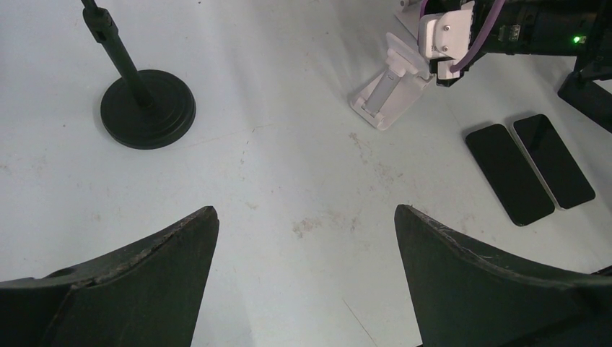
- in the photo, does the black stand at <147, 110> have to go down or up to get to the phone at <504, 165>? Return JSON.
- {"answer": "down"}
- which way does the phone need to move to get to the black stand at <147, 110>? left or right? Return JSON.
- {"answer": "left"}
